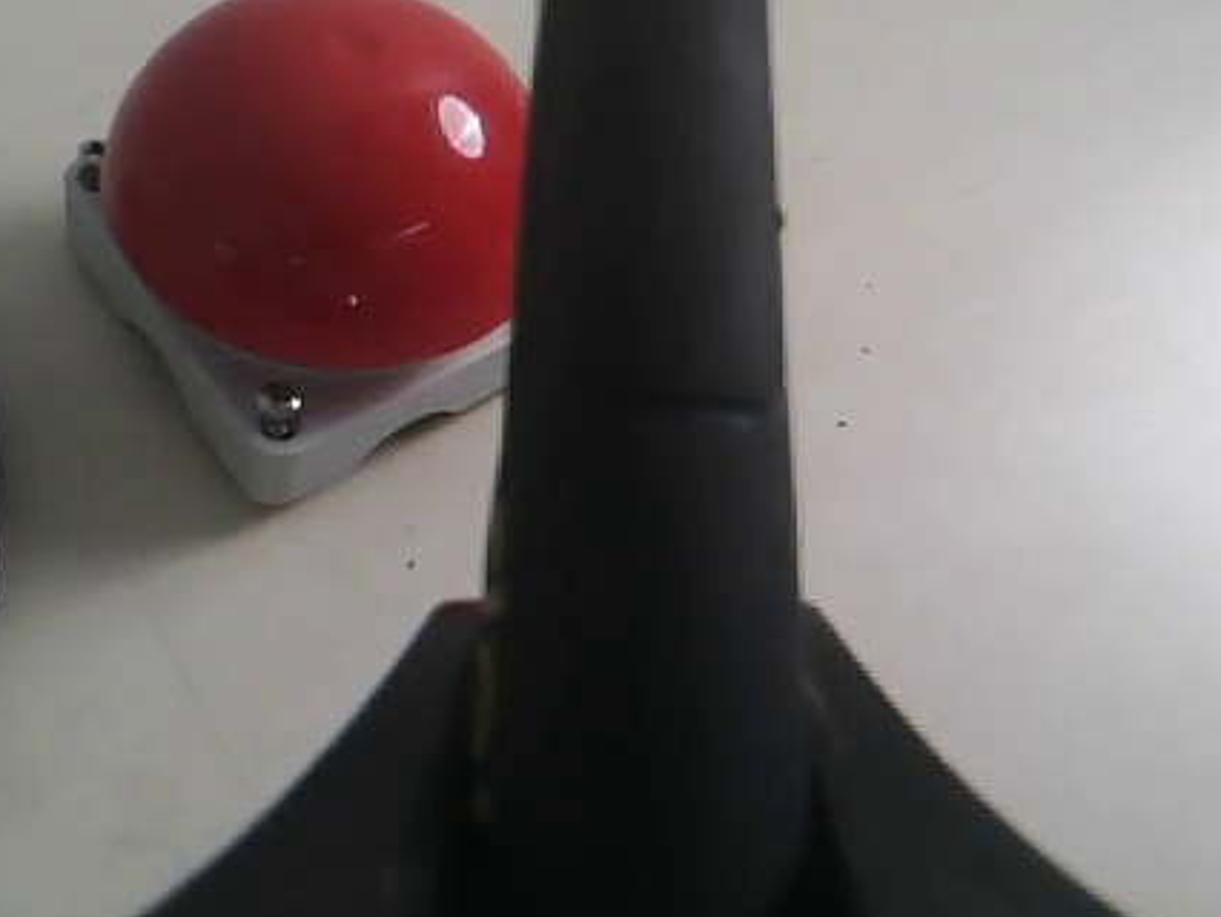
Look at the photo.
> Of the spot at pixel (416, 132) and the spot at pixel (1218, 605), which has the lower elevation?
spot at pixel (1218, 605)
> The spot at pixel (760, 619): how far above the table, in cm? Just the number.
19.9
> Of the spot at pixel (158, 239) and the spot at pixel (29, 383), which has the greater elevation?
spot at pixel (158, 239)
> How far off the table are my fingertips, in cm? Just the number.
16.1
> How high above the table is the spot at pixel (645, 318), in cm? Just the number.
20.3
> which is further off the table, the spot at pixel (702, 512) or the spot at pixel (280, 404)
spot at pixel (702, 512)
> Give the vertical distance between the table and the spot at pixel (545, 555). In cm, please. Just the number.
19.7
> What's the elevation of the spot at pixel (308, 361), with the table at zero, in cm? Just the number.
4.2
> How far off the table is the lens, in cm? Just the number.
27.5
